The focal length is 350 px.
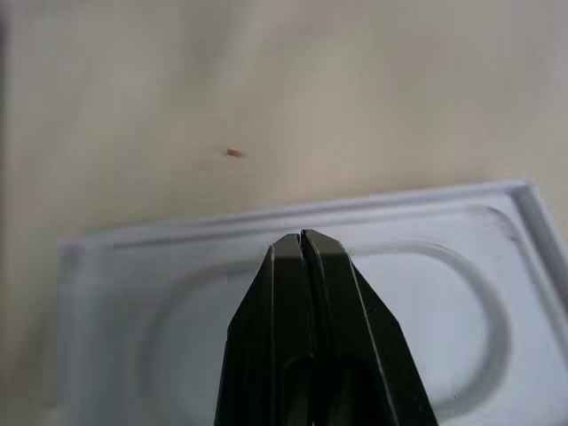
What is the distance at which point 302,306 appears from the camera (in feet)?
0.211

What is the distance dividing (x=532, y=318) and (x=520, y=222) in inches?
1.61

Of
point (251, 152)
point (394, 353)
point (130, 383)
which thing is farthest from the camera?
point (251, 152)

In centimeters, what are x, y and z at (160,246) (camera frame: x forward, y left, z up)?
(12.6, 4.3, -1.3)

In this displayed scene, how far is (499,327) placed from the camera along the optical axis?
4.88 inches

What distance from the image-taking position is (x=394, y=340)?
0.060m

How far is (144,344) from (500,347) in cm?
12.2

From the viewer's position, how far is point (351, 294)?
2.60 inches

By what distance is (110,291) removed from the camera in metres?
0.119

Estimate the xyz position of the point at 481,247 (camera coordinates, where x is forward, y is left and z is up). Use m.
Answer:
(0.138, -0.080, -0.015)

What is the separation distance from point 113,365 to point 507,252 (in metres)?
0.150

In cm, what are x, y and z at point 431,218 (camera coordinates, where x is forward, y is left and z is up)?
(14.2, -6.2, -0.4)

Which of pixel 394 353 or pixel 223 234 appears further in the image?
pixel 223 234

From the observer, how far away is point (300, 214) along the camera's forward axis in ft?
0.479

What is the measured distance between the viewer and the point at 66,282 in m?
0.125

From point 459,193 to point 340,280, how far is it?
0.103 metres

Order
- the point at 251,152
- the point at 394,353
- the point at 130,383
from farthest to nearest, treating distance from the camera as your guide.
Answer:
the point at 251,152, the point at 130,383, the point at 394,353

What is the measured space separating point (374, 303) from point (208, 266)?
71 millimetres

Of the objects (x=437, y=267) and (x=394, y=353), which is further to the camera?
(x=437, y=267)

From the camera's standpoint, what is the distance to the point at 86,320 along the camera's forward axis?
117 mm

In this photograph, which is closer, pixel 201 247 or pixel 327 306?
pixel 327 306

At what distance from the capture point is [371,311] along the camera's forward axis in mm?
64

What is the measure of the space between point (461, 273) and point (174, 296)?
10.7cm
